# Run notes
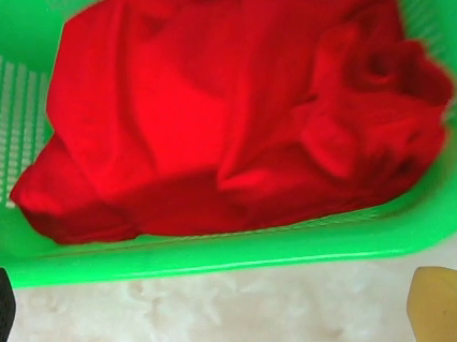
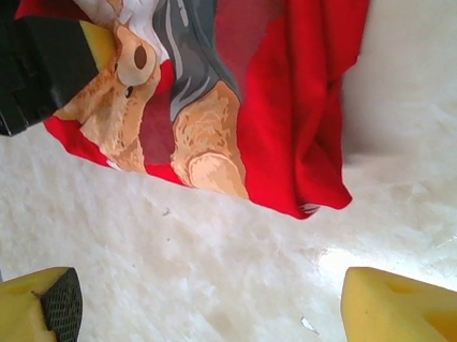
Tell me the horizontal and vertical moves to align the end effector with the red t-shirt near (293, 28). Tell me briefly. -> About 34 millimetres right and 35 millimetres up.
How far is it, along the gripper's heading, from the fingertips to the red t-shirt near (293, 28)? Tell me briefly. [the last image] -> Around 102 millimetres to go.
